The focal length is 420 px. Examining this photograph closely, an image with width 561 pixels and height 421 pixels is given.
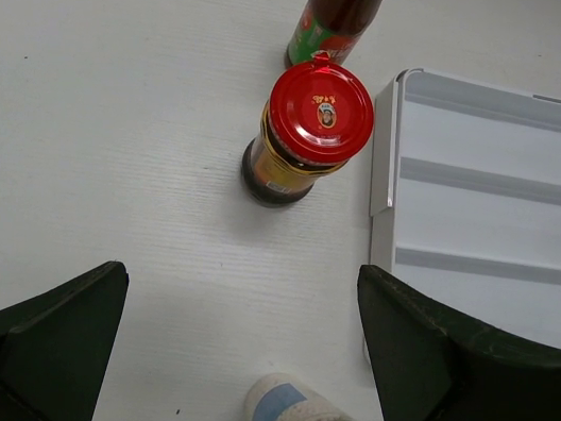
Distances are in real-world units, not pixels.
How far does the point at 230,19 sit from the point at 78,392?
376 millimetres

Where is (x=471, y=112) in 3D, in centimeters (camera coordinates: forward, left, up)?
(43.6, -19.2, 9.9)

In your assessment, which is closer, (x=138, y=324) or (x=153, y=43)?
(x=138, y=324)

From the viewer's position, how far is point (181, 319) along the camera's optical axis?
338 millimetres

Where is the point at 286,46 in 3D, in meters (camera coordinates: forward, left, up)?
(0.412, -0.005, 0.159)

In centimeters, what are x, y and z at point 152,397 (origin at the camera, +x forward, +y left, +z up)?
(32.1, 10.2, -14.9)

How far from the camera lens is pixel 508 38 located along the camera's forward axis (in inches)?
18.80

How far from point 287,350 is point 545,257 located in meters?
0.276

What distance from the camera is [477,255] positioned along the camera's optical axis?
0.403m

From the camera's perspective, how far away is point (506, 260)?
41.0cm

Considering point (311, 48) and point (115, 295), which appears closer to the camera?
point (115, 295)

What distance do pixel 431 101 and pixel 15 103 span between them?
384 mm

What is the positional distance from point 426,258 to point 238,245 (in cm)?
17.5

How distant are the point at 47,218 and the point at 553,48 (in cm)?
55.3

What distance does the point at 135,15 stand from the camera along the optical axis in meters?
0.382

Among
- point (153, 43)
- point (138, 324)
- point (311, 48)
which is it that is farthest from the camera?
point (153, 43)

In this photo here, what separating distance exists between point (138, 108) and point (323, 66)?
0.185 m

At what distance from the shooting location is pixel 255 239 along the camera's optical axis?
1.201 feet

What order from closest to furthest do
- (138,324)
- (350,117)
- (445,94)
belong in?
(350,117)
(138,324)
(445,94)

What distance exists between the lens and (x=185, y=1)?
396 mm

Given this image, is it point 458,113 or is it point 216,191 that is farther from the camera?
point 458,113

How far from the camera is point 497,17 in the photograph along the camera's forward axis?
18.91 inches

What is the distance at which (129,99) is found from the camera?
1.196 feet
